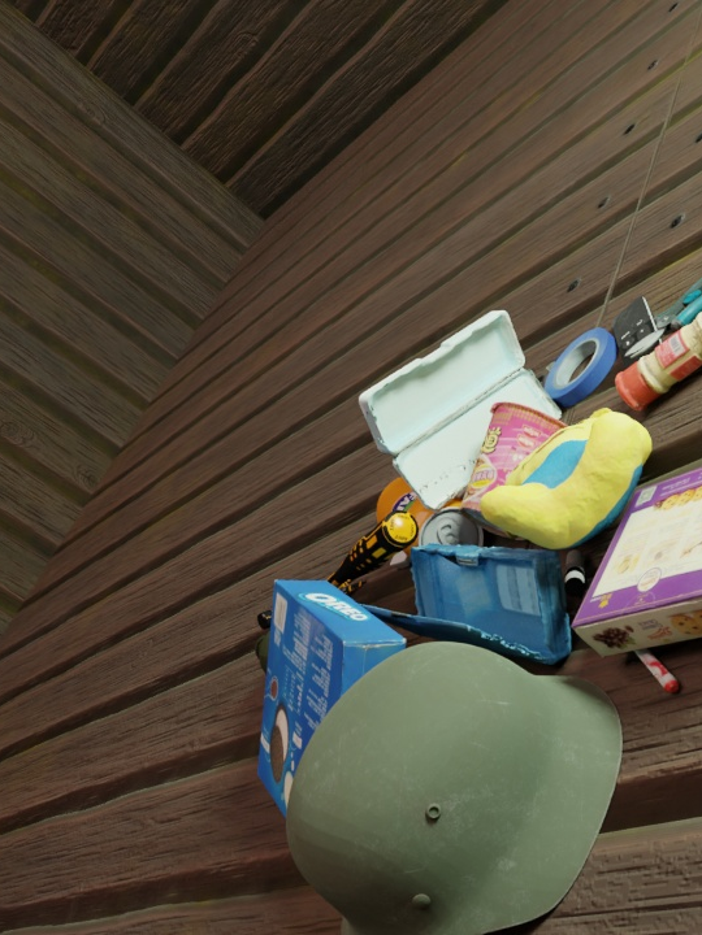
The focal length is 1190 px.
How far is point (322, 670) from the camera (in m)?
1.023
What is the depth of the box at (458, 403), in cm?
118.7
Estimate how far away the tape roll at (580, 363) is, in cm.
126.1
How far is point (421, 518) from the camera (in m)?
1.326
